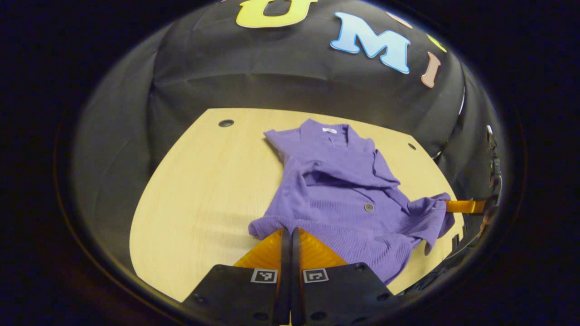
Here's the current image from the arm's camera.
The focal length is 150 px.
Q: How far back from the lens is the wooden table at x=199, y=181 in millimeters? A rough figure will do.
A: 271 millimeters
Q: i need the depth for the purple shirt at x=337, y=181
In millimeters, please. A rough figure will do.
A: 295 millimeters
Q: Which is nearer to the camera, would you say: the spot at pixel x=201, y=252 or the spot at pixel x=254, y=121?
A: the spot at pixel x=201, y=252
Q: Estimate depth: the spot at pixel x=194, y=107. In millimeters, please. A rough figure will do.
A: 559 millimeters
Q: Between the spot at pixel x=339, y=178 and the spot at pixel x=221, y=232, which is at greater depth?
A: the spot at pixel x=339, y=178
Q: What's the camera's distance to the spot at pixel x=235, y=234 in millimeters? A rough figure will do.
A: 203 millimeters
Q: Distance from the purple shirt at x=337, y=181 to the wooden table at x=199, y=181 in millimeters? A rough figure will do.
A: 299 millimeters
Q: What distance separates the spot at pixel x=211, y=262 from the camera in millimeters? A rough figure will do.
A: 155 millimeters
